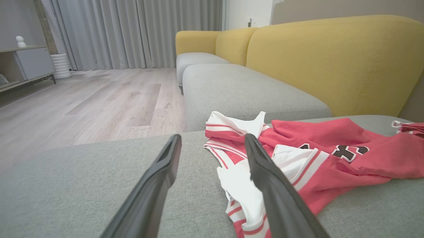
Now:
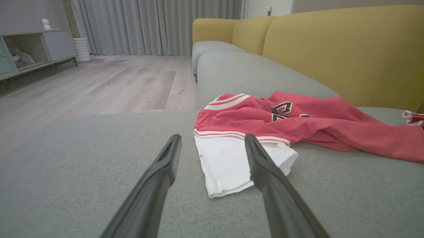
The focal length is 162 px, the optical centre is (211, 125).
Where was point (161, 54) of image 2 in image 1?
[145, 67]
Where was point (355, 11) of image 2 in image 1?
[333, 22]
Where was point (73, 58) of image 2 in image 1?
[51, 75]
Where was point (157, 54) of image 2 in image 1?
[140, 66]
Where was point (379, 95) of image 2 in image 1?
[363, 102]
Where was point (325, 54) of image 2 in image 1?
[307, 63]
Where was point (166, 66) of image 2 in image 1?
[150, 79]
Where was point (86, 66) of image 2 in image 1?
[66, 83]
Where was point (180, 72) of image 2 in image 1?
[165, 85]
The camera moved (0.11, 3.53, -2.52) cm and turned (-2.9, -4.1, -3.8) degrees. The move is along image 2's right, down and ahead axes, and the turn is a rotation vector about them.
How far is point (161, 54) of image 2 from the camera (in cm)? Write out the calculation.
Same point in image 1: (145, 67)
Lens distortion: small
Corrected for the turn = (145, 67) rotated by (2.9, 4.1, 3.8) degrees = (161, 55)
Disparity in y = 55 - 54 = 1 px, too small to triangulate
Estimated depth ≈ 329.6 cm
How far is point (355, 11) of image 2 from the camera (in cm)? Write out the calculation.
Same point in image 1: (333, 22)
Lens distortion: too large to triangulate
Estimated depth ≈ 66.4 cm
